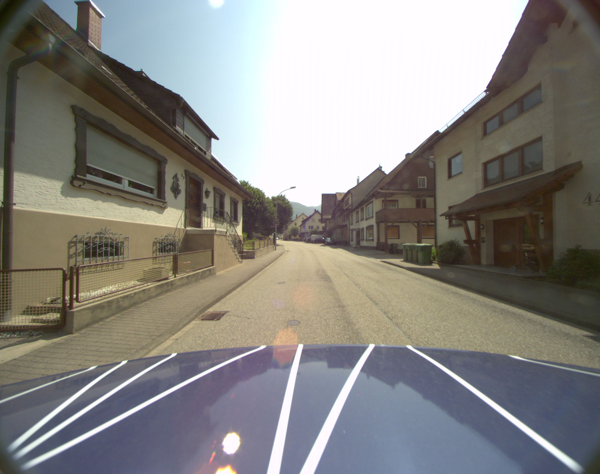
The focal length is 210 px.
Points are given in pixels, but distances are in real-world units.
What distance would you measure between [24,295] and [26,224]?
1199 millimetres

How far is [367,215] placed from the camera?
2578cm

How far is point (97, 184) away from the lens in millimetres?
5057

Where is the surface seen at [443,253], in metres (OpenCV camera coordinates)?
(7.29, 0.70, 10.82)

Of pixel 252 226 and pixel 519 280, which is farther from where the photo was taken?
pixel 252 226

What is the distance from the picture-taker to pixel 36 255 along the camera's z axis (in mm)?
3749

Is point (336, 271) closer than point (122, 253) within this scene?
No

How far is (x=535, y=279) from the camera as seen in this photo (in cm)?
708

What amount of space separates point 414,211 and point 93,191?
20.9 meters

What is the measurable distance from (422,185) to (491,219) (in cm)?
1469

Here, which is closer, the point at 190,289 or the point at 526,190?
the point at 190,289

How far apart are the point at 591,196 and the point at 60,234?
13184 millimetres

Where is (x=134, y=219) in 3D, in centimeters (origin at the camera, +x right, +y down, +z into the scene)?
(-463, -55, 585)

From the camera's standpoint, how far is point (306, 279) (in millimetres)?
8574

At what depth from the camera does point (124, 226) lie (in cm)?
556

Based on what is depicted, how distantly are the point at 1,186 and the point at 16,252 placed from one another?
3.53 ft

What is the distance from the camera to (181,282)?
5.97 metres

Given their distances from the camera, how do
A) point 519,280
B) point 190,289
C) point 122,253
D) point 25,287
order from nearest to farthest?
point 25,287
point 122,253
point 190,289
point 519,280

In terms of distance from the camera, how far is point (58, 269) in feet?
13.3

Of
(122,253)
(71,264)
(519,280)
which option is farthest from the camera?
(519,280)

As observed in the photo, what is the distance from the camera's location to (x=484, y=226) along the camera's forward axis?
370 inches

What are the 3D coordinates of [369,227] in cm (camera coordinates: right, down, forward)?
(807, -135, 2487)

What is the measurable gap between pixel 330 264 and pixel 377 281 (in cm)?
489
